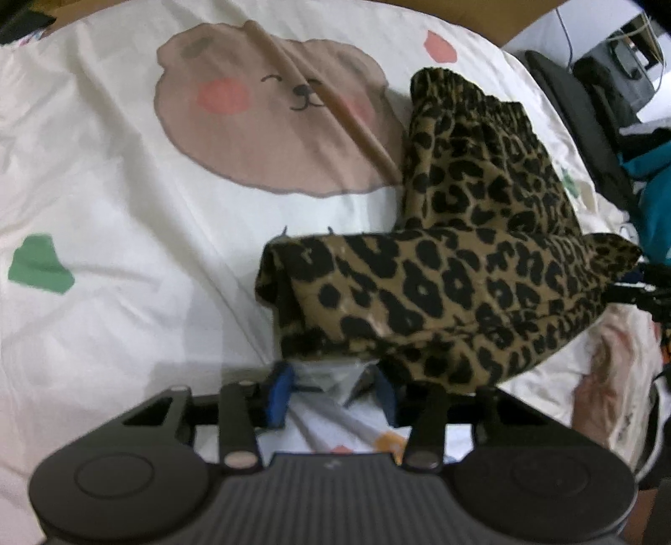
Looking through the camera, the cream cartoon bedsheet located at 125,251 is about 5 in away.
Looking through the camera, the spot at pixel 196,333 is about 6 in away.
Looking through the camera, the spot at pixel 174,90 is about 6 in away.
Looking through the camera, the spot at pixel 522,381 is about 8 in away.
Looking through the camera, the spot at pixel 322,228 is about 7 in away.
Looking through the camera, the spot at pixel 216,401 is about 3 in away.
